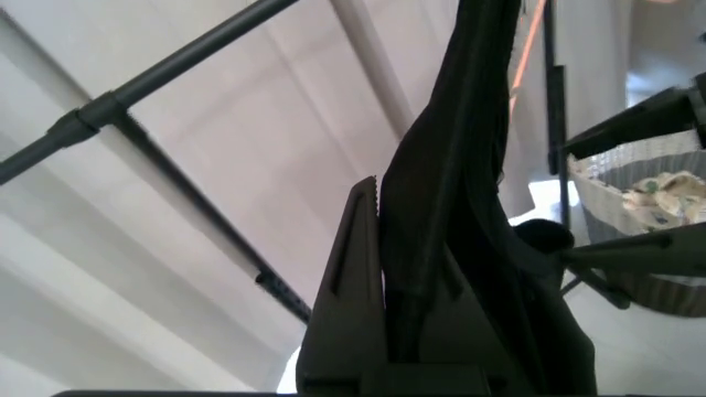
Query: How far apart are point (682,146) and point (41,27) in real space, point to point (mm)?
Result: 1471 millimeters.
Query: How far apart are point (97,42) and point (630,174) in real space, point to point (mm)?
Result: 1345 millimeters.
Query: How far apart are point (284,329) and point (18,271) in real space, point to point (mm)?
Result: 759 millimeters.
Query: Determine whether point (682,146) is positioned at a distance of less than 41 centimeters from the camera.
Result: Nope.
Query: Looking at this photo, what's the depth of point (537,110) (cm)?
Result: 123.8 centimeters.
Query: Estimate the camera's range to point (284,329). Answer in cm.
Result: 127.5 centimeters.
